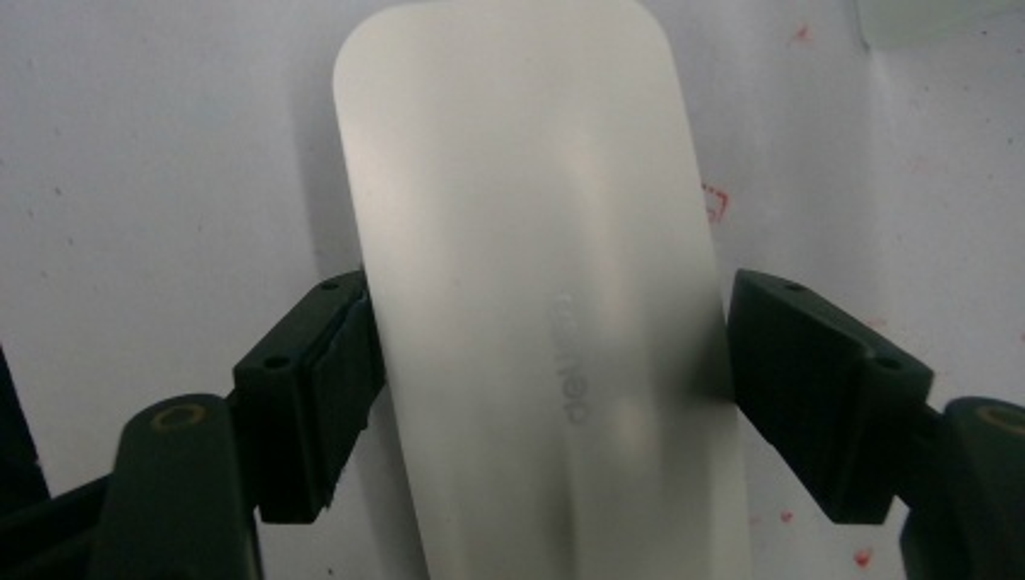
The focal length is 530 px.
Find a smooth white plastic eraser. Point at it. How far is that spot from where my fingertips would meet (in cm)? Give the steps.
Where the fingertips would meet: at (553, 320), depth ≈ 11.2 cm
Smooth white plastic eraser: at (535, 238), depth ≈ 9.9 cm
Forward = object depth − fingertip depth = 9.9 − 11.2 = -1.3 cm
Right of the fingertips ≈ -0.4 cm
Down from the fingertips ≈ -1.6 cm
Straight-line distance = √(forward² + right² + down²) = √((-1.3)² + (-0.4)² + (-1.6)²) = 2.1 cm
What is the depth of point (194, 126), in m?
0.105
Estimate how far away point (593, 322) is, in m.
0.102
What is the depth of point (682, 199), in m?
0.098
